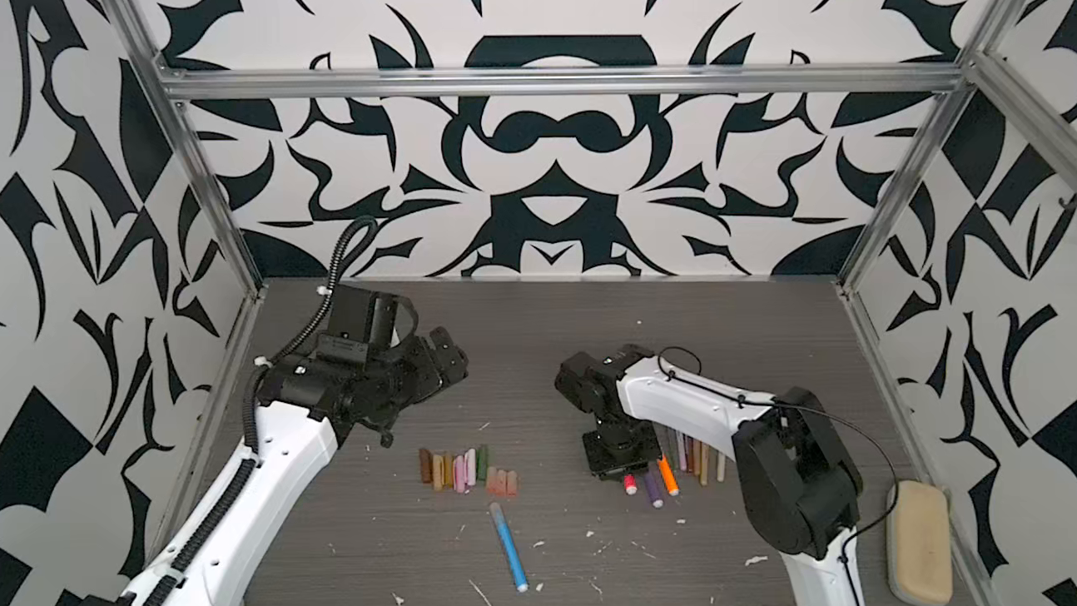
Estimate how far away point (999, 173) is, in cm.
89.0
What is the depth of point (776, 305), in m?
1.243
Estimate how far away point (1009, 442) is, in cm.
86.9
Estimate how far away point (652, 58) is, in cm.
94.7
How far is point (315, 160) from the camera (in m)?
1.072
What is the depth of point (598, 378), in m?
0.739
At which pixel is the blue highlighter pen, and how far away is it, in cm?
(499, 520), 90.6 cm
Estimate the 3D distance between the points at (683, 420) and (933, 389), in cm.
63.7
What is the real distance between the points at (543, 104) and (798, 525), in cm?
73.7
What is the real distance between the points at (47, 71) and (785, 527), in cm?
95.0
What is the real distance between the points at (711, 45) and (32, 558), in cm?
109.2
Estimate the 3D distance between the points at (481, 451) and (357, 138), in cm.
55.2
